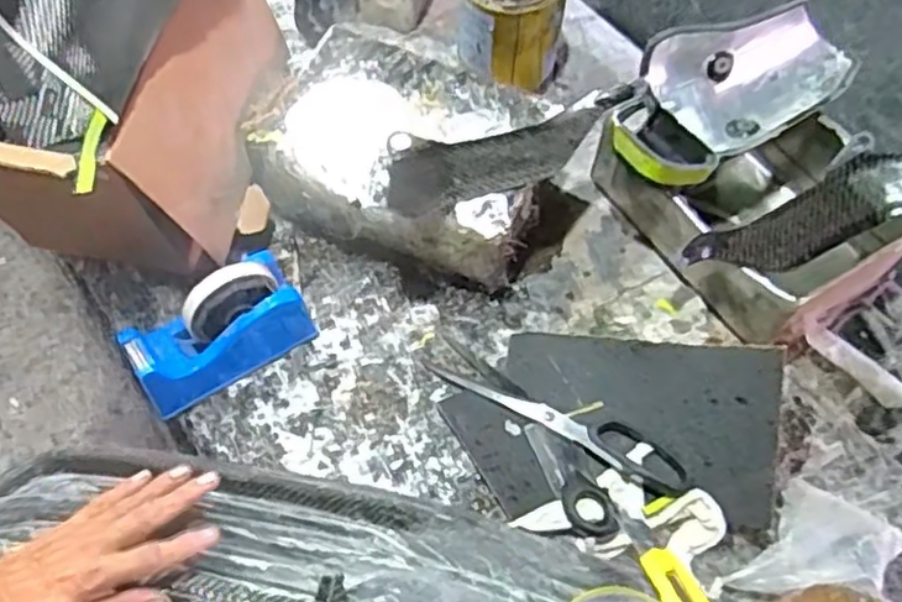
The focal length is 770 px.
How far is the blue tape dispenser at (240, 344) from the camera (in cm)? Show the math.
Edge pixels: (136, 378), (296, 288)
True size ≈ 15.9 cm
Apparent size = √((296 − 136)² + (378 − 288)²) = 184 px
Depth = focal length × true size ÷ apparent size = 770 × 15.9 ÷ 184 = 66.5 cm
